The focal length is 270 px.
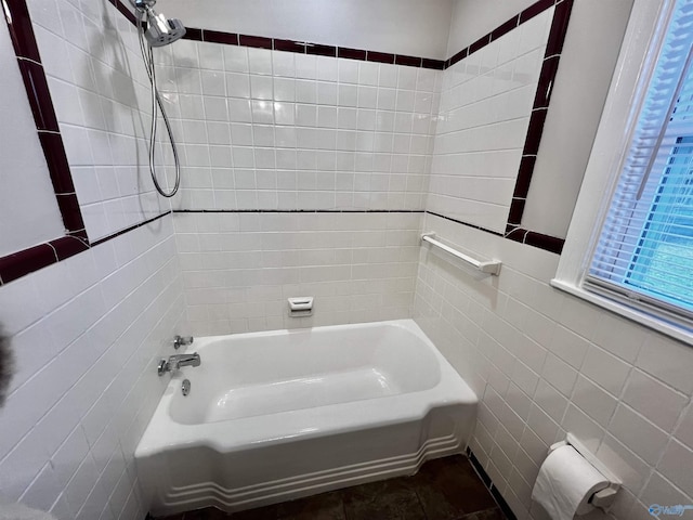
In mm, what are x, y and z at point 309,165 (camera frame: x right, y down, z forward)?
(-198, -502, 1437)

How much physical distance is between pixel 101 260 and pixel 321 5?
4.58 feet

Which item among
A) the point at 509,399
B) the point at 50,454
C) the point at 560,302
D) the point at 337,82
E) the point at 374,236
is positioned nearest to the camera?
the point at 50,454

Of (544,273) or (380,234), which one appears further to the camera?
(380,234)

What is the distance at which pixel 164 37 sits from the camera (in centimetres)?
96

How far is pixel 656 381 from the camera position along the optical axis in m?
0.63

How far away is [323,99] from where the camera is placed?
1.35m

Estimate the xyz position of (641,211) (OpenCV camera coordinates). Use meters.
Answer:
(0.76, -0.12, 0.70)

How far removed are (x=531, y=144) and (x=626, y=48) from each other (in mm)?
295

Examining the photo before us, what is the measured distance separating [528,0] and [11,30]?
1439 mm

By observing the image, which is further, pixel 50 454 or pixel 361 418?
pixel 361 418

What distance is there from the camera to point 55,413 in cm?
62

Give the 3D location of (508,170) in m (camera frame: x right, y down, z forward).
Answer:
(0.62, -0.34, 1.04)

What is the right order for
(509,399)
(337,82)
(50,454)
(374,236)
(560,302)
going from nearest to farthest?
(50,454) < (560,302) < (509,399) < (337,82) < (374,236)

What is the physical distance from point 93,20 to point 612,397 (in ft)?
6.02

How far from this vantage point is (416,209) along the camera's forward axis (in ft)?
5.38

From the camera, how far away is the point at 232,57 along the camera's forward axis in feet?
4.05

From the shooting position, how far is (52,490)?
61cm

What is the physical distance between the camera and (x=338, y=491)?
1.19 m

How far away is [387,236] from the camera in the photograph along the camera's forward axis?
165cm

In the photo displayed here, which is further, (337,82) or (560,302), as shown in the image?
(337,82)

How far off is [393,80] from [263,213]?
968 millimetres

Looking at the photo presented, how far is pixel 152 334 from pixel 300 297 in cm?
75
